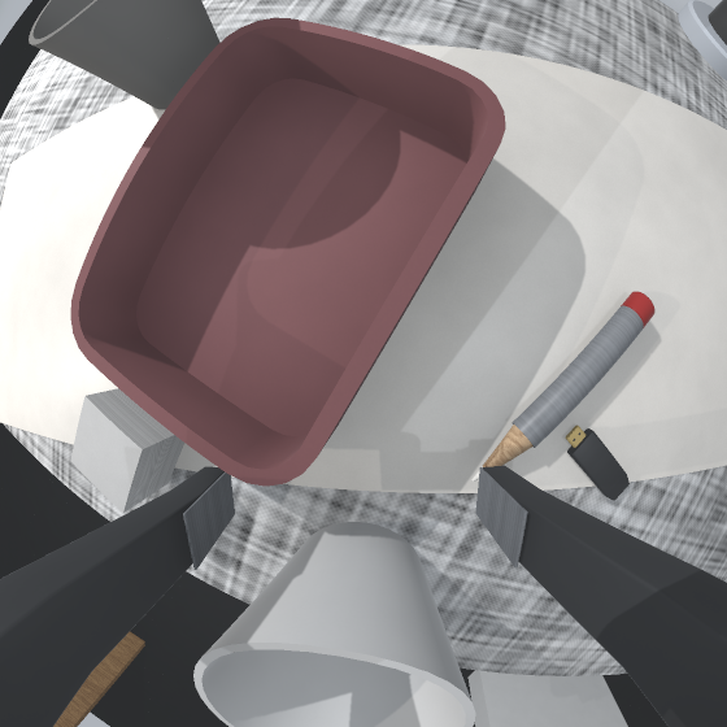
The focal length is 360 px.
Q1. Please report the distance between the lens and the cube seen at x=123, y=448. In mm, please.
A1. Depth: 120 millimetres.

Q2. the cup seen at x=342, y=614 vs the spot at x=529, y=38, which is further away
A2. The spot at x=529, y=38 is further away.

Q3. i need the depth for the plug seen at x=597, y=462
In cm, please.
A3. Maybe 13.3 centimetres.

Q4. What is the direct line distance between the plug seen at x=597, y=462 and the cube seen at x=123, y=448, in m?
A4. I'd say 0.206 metres.

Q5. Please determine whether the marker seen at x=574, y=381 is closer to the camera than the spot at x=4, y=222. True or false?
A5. True

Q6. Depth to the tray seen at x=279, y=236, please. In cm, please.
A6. That's 14.2 centimetres.

